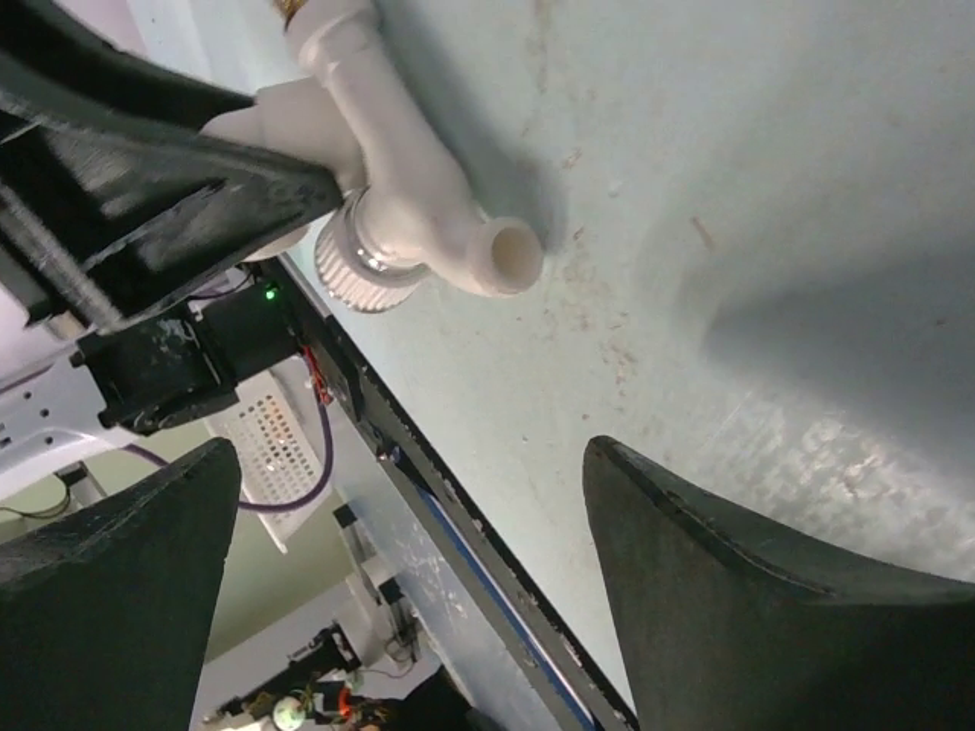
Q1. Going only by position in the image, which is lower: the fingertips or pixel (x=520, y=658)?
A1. pixel (x=520, y=658)

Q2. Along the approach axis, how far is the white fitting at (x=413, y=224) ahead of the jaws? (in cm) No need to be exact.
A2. 6

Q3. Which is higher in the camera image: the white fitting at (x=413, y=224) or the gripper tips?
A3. the white fitting at (x=413, y=224)

